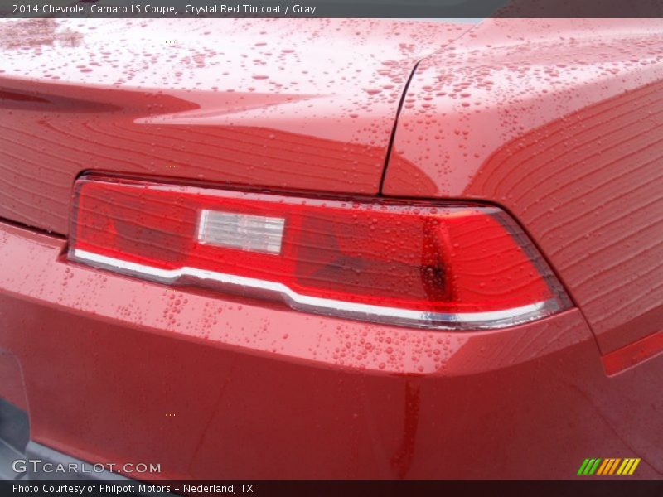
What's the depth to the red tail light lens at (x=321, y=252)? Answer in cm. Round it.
Approx. 97cm.

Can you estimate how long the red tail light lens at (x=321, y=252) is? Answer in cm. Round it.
Approx. 45cm.

